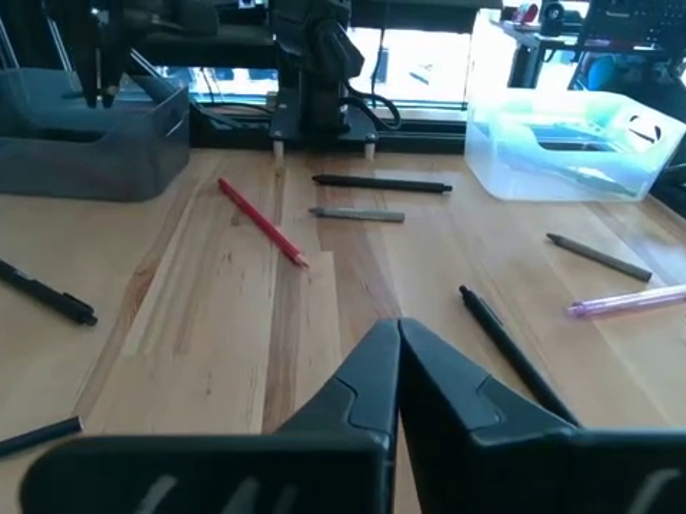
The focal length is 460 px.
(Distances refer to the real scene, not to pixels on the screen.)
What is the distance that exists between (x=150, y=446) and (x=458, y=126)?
0.630 meters

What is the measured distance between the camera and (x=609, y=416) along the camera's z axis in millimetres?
254

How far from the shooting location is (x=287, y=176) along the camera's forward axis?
0.497m

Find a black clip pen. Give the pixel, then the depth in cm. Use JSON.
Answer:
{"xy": [29, 283], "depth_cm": 31.7}

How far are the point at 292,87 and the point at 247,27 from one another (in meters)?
0.273

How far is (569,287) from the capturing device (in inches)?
13.95

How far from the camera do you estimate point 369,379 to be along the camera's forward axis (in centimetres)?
7.3

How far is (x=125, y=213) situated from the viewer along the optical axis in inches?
16.41

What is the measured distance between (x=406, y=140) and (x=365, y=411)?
53.5cm

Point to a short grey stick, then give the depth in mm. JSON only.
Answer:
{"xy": [356, 214], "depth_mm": 428}

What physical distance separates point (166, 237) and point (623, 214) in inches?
17.44

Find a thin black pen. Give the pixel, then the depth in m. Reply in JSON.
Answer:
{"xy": [506, 343], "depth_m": 0.293}

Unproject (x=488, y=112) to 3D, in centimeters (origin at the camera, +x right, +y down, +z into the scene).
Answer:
(15.3, -15.2, 48.0)

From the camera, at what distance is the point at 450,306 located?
32.9 cm

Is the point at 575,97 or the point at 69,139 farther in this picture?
the point at 575,97

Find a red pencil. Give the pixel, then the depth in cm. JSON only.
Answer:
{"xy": [260, 220], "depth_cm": 40.8}

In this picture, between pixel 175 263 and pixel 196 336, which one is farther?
pixel 175 263

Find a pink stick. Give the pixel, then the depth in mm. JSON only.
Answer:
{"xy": [642, 299], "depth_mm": 338}

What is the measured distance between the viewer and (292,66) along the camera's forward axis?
0.540 m

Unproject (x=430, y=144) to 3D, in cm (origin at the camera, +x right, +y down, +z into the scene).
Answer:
(11.0, -14.0, 57.3)

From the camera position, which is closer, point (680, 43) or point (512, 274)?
point (512, 274)

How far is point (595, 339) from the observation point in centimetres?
30.8
